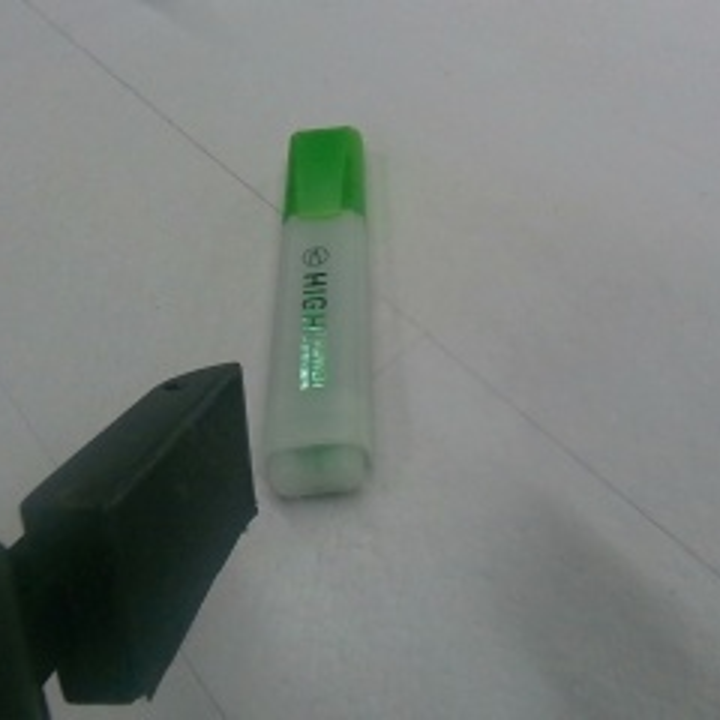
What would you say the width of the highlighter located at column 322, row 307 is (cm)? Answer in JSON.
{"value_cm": 2.5}

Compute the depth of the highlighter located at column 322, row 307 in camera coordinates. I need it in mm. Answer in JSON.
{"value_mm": 168}

